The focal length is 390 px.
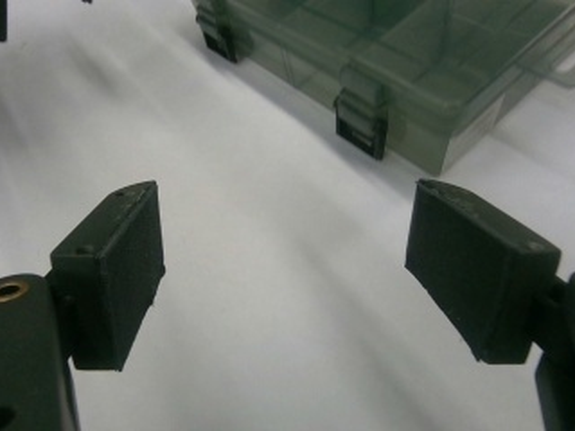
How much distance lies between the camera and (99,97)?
0.259 m

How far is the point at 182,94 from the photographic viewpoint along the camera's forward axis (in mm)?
242

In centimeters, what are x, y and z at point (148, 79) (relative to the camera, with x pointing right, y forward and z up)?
(-9.4, 25.7, 9.2)

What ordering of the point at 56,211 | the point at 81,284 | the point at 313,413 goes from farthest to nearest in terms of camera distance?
the point at 56,211 > the point at 313,413 > the point at 81,284

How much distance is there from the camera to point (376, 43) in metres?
0.165

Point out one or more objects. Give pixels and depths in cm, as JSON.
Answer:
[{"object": "box", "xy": [417, 61], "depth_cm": 15.6}]

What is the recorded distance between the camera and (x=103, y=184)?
218 mm

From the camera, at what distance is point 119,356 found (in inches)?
2.93

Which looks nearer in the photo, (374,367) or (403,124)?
(374,367)

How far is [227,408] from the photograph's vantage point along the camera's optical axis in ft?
0.483

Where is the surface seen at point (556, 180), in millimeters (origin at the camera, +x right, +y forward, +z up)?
(111, 170, 14)

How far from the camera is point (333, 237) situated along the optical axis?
17.4 cm

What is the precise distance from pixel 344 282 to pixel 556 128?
0.388 feet

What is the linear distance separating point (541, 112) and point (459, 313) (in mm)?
142

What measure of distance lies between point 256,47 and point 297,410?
18.8cm

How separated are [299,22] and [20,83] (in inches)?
9.49

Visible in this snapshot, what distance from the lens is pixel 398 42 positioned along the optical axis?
0.167 meters

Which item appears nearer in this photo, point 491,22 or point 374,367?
point 374,367
